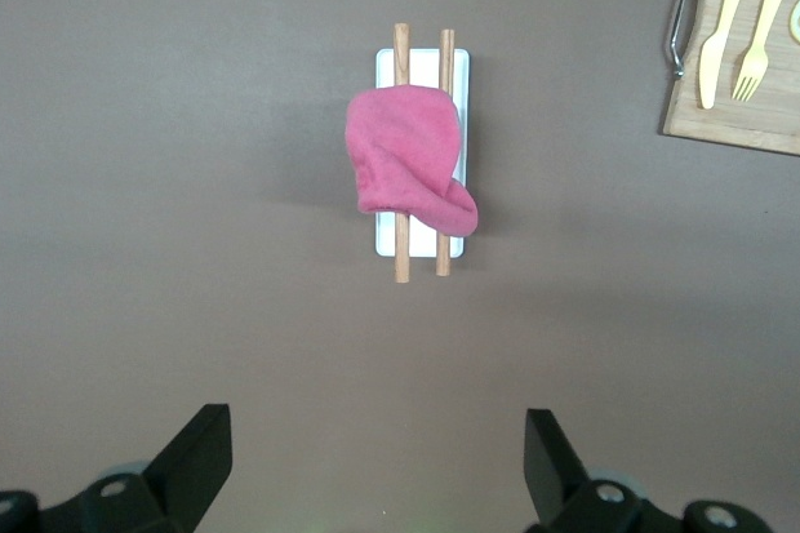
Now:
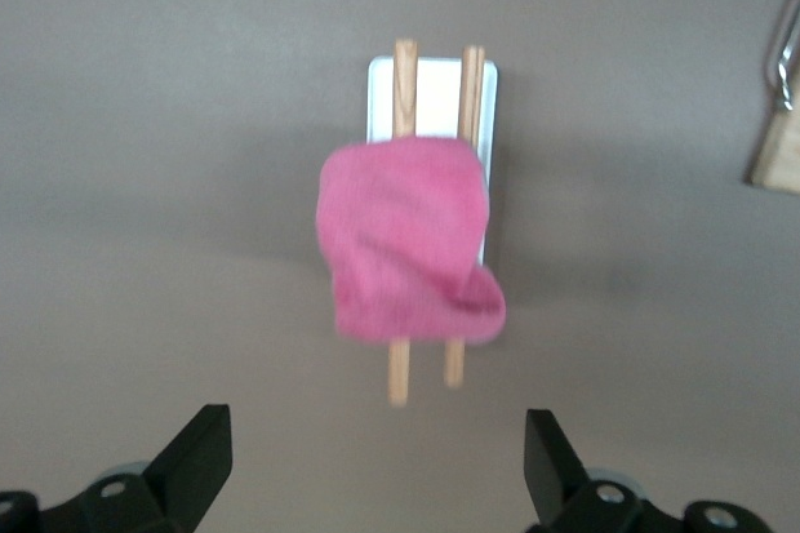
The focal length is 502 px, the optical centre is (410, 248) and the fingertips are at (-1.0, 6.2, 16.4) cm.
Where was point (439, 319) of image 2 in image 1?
[428, 202]
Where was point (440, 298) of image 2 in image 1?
[429, 191]
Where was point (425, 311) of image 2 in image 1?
[418, 194]
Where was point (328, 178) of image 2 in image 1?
[352, 109]
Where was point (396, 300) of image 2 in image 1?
[398, 183]
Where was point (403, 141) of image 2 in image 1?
[401, 87]
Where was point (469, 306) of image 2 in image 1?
[449, 201]
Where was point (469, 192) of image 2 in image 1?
[447, 123]
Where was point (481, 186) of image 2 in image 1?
[456, 121]
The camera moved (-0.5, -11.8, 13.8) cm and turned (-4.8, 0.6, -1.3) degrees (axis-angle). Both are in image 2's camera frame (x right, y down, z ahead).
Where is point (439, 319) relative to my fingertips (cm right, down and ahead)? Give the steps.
In image 1: (428, 202)
Lens distortion: small
Without the rotation = (428, 202) rotated by (4.8, -0.6, 1.3) degrees = (424, 160)
Shift in y = 160 - 319 = -159 px
Pixels from centre = 160 - 248 = -88 px
Depth = (focal length · move down - pixels from centre · move ahead) / shift = (502 · (-11.8) - (-88) · 13.8) / (-159) = (-5923.6 - (-1214.4)) / (-159) = -4709.2 / (-159) = 29.6 cm
Right of the camera = (x - centre x) · depth / focal length = (439 - 410) · 29.6 / 502 = 1.7 cm
Down from the camera = (y - centre y) · depth / focal length = (319 - 248) · 29.6 / 502 = 4.2 cm
From the fingertips = (right, down, depth) - fingertips = (1.7, 4.2, 29.6) - (-1.0, 6.2, 16.4) = (2.7, -2.0, 13.2) cm
Between the fingers? no
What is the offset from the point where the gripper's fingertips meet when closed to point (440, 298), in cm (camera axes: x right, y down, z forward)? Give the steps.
In image 1: (429, 191)
Lens distortion: small
Without the rotation = (429, 191) rotated by (4.8, -0.6, 1.3) degrees = (426, 148)
Shift in y = 148 - 298 = -150 px
Pixels from centre = 148 - 248 = -100 px
Depth = (focal length · move down - pixels from centre · move ahead) / shift = (502 · (-11.8) - (-100) · 13.8) / (-150) = (-5923.6 - (-1380)) / (-150) = -4543.6 / (-150) = 30.3 cm
Right of the camera = (x - centre x) · depth / focal length = (440 - 410) · 30.3 / 502 = 1.8 cm
Down from the camera = (y - centre y) · depth / focal length = (298 - 248) · 30.3 / 502 = 3.0 cm
From the fingertips = (right, down, depth) - fingertips = (1.8, 3.0, 30.3) - (-1.0, 6.2, 16.4) = (2.8, -3.2, 13.9) cm
Between the fingers? no
